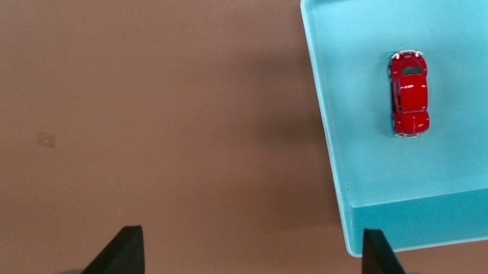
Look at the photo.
Prompt: Relative to my fingertips, how far to the side is the blue box @ (433, 164)?
Response: right: 227 mm

Prompt: How far off are the gripper fingertips from the red beetle toy @ (410, 95)?
Response: ~353 mm

Prompt: how much further forward from the gripper tips to the blue box @ (433, 164)
Response: ~348 mm

